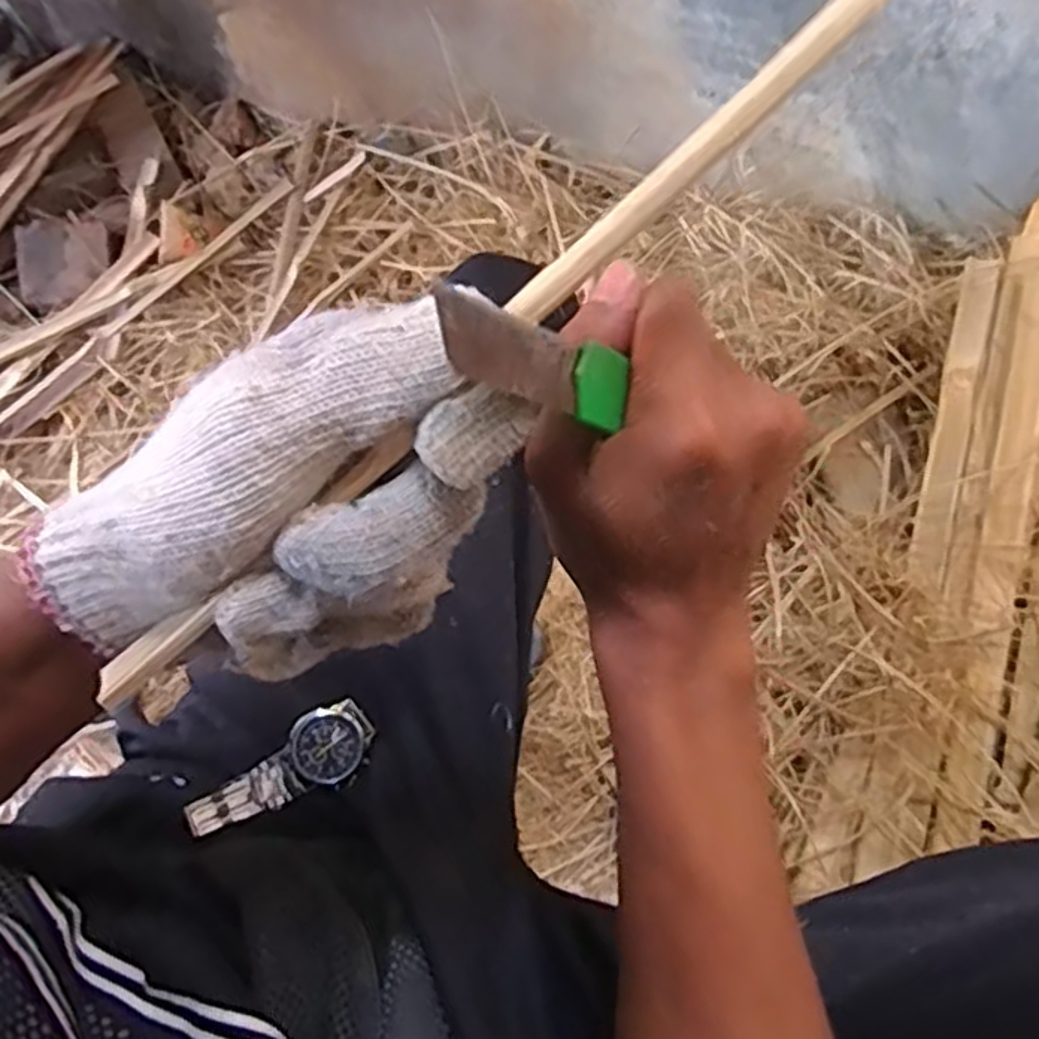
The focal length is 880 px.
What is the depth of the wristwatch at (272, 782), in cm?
44.6
